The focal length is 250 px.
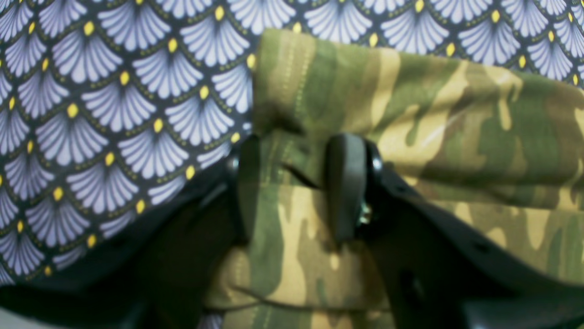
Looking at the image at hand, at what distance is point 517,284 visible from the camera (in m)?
0.049

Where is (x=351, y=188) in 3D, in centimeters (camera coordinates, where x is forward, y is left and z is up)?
(8.9, -2.0, -0.7)

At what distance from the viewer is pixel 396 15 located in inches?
5.11

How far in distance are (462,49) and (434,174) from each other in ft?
0.240

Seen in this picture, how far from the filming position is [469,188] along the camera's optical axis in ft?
0.387

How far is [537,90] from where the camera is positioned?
0.384ft

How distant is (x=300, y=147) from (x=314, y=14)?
0.073 m

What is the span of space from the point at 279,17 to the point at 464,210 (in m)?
0.131

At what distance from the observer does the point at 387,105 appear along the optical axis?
0.114 metres

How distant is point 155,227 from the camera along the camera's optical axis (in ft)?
0.209

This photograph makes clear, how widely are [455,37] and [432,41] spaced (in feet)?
0.041

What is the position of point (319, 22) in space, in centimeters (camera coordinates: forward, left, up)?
(12.8, -1.2, 7.5)

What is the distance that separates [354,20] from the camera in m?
0.129

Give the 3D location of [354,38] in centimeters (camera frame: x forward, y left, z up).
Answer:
(12.9, -3.0, 6.7)

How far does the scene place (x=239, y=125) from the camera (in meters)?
0.124

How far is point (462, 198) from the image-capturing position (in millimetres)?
117
